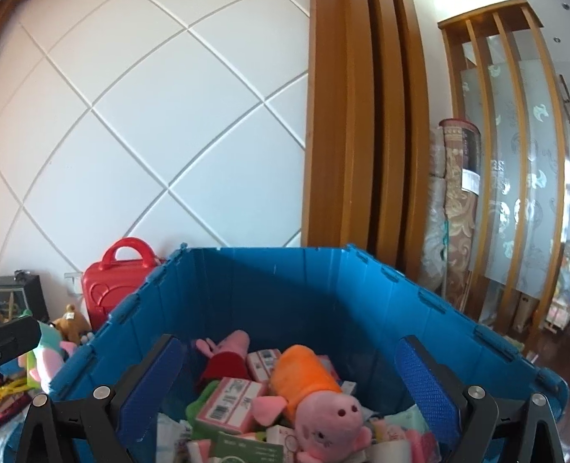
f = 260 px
Q: Depth estimate for point column 206, row 115, please. In mm, please.
A: 740 mm.
Q: From the camera, how far is the blue plastic crate @ column 273, row 293 in mm?
A: 593 mm.
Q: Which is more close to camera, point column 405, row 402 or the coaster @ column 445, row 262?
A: Not in frame.
Q: Can you tell how far point column 396, row 141 is from the camera in mm?
A: 797 mm.
